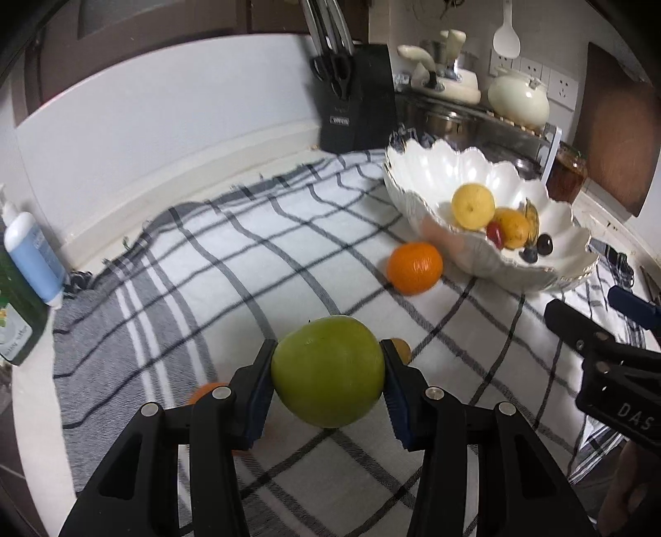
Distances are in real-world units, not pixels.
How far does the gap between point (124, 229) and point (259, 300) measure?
27.2cm

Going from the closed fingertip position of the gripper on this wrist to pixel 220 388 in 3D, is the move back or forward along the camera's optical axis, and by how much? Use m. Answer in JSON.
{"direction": "back", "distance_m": 0.055}

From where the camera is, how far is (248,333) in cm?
18.7

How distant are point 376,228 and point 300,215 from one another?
90mm

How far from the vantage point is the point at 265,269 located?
23.4cm

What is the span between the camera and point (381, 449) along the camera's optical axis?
5.05 inches

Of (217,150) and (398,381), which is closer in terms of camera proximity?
(398,381)

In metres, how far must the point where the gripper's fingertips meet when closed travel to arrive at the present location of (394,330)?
0.078

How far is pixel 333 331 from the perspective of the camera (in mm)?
94

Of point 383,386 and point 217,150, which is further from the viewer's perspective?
point 217,150

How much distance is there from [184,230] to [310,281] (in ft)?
0.589

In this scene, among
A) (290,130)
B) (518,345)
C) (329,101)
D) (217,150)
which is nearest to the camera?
(518,345)

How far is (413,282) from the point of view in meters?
0.191

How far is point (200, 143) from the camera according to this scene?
323mm

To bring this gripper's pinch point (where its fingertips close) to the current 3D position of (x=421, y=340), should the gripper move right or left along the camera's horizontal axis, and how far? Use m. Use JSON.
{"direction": "right", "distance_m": 0.072}

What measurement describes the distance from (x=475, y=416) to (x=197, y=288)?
0.764 feet

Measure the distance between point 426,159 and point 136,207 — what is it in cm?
42.7

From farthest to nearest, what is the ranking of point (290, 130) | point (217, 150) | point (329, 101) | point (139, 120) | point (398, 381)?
1. point (290, 130)
2. point (329, 101)
3. point (217, 150)
4. point (139, 120)
5. point (398, 381)

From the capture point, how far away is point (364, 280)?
0.224 metres

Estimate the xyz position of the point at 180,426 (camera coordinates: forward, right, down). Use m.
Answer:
(0.061, -0.047, 0.046)

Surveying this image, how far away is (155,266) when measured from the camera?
9.36 inches

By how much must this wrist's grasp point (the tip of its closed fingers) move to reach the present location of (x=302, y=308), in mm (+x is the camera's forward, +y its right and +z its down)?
(73, -20, -12)

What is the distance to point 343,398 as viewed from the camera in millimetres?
84

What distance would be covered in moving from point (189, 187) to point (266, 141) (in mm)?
158

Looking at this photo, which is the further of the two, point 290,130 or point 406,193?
point 290,130

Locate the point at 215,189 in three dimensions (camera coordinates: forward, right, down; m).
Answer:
(0.351, -0.174, -0.141)

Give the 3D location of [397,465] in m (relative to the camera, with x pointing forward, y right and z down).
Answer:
(0.120, 0.042, 0.112)
